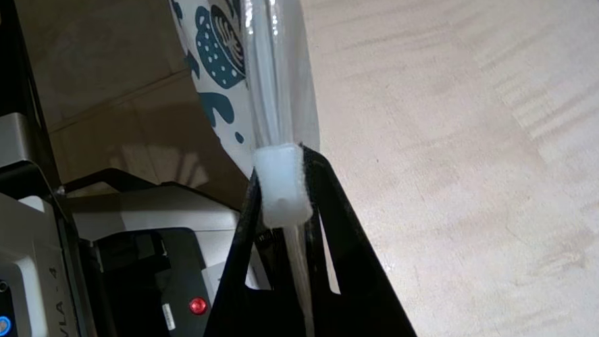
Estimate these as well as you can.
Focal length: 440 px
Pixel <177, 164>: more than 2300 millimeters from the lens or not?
no
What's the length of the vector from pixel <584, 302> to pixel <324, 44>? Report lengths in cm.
18 centimeters
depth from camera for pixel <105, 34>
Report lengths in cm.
119 centimeters
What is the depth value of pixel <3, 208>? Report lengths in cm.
29 centimeters
